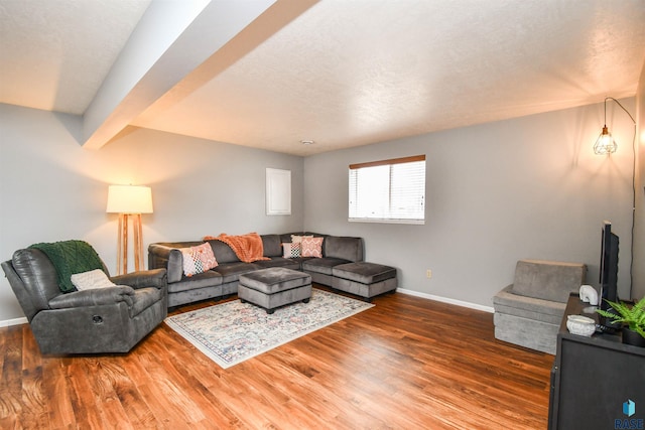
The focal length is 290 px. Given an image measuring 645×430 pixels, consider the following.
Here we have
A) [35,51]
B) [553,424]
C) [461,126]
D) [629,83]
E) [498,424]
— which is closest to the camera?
[553,424]

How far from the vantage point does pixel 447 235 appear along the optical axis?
163 inches

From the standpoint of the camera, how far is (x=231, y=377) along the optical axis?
2270mm

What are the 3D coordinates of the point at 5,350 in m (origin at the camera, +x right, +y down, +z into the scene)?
(-2.88, 1.24, 2.65)

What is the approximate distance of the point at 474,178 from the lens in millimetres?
3883

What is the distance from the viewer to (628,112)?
2848 mm

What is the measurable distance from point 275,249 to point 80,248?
2825 millimetres

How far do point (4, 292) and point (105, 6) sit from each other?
137 inches

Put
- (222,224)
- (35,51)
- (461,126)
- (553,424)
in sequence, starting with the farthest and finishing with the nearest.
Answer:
(222,224), (461,126), (35,51), (553,424)

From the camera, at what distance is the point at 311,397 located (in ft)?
6.72

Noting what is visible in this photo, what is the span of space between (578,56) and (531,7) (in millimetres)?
888

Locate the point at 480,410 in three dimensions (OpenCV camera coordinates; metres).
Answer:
(1.04, 1.29, 1.92)

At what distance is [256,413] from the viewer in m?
1.88

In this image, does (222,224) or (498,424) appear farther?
(222,224)

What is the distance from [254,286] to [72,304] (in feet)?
5.81

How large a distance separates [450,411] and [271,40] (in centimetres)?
270

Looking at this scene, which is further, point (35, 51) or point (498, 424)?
point (35, 51)

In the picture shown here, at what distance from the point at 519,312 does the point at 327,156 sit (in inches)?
161

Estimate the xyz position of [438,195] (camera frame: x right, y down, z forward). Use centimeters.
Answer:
(168, -28, 422)

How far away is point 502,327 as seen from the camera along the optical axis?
9.56ft

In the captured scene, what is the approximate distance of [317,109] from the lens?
3.29 metres

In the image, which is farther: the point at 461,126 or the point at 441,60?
the point at 461,126

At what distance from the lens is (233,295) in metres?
4.32
